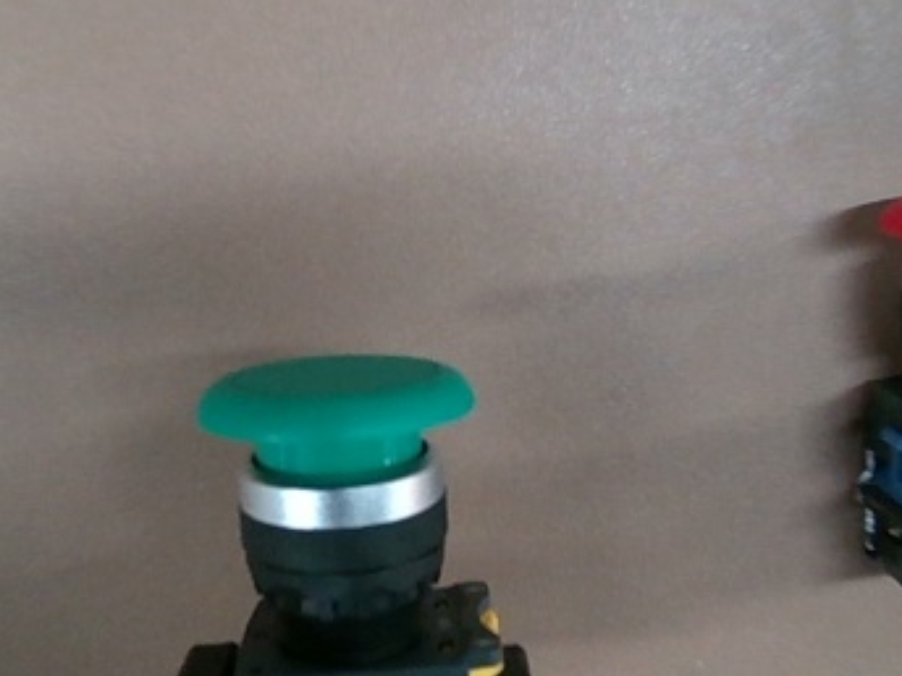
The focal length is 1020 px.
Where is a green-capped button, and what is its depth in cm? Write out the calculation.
Location: (326, 417)
Endpoints: (206, 429), (467, 412)
Size in the image = √((467 − 206)² + (429 − 412)²) = 262 px
Physical size ≈ 3.6 cm
Distance from the camera = focal length × physical size / size in the image = 1020 × 3.6 / 262 = 14.0 cm
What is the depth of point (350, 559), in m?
0.13
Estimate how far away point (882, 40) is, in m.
0.20
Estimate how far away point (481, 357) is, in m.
0.21
